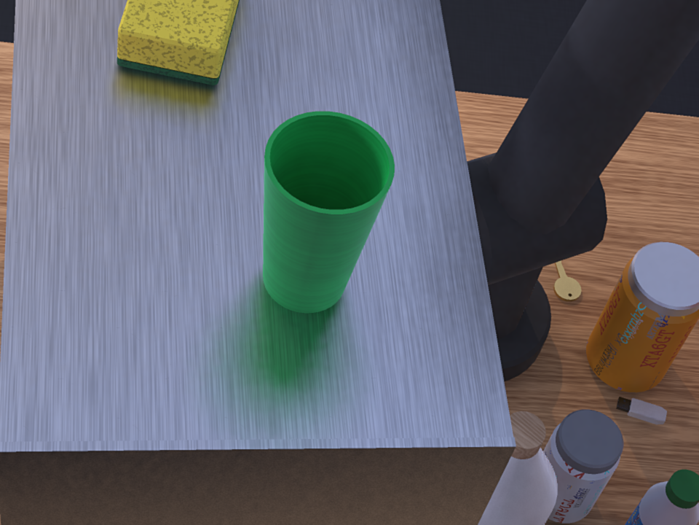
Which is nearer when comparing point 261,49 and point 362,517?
point 362,517

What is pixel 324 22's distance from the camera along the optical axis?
1.08 metres

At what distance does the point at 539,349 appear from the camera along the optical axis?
1480mm

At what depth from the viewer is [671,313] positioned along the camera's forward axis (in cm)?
139.0

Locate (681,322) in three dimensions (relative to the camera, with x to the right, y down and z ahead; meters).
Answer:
(0.299, 0.054, 1.400)

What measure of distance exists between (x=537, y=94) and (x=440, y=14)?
14.1 cm

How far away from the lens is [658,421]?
1479 mm

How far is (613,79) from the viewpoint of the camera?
3.672ft

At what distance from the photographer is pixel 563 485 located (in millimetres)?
1354

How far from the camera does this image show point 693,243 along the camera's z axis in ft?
5.32

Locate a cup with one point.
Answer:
(325,179)

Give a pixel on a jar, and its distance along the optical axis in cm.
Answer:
(582,461), 132.3 cm

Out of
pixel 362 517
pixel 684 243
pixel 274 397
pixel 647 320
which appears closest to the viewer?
pixel 274 397

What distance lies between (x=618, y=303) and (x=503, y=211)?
18.5 cm

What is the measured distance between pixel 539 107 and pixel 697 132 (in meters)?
0.56

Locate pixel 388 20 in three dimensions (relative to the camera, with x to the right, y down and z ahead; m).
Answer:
(0.027, -0.169, 1.092)

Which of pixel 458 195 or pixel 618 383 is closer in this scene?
pixel 458 195

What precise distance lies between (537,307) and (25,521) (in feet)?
2.27

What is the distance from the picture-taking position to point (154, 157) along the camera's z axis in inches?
39.04
